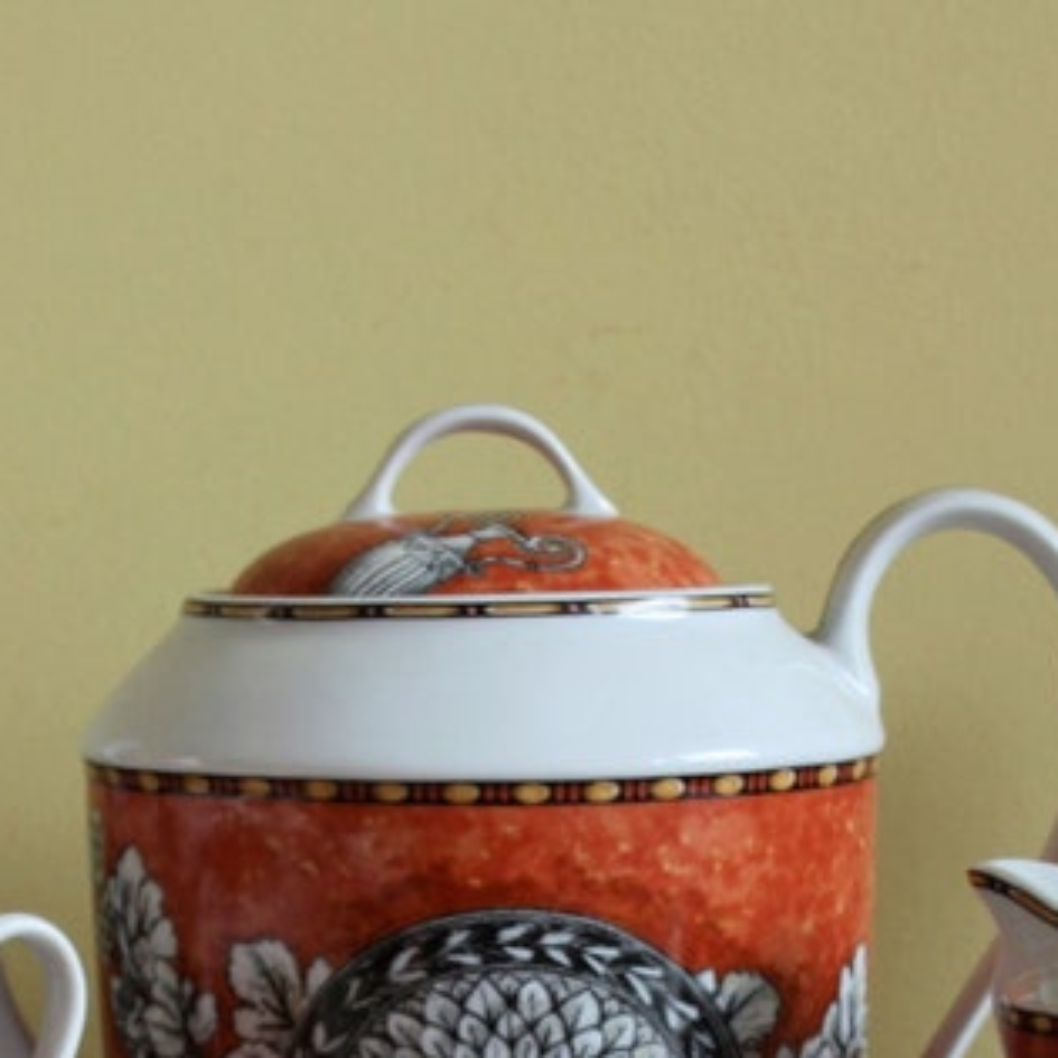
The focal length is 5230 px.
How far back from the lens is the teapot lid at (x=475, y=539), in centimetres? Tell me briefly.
The teapot lid at (x=475, y=539) has a depth from the camera of 91.3 centimetres.
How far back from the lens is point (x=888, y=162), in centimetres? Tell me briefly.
Point (x=888, y=162) has a depth from the camera of 107.1 centimetres.
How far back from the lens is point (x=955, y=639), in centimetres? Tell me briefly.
Point (x=955, y=639) has a depth from the camera of 108.6 centimetres.
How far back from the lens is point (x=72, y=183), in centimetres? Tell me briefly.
Point (x=72, y=183) has a depth from the camera of 106.1 centimetres.
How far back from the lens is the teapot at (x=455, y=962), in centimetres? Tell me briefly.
The teapot at (x=455, y=962) has a depth from the camera of 88.9 centimetres.
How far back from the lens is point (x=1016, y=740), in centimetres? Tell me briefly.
Point (x=1016, y=740) has a depth from the camera of 108.9 centimetres.
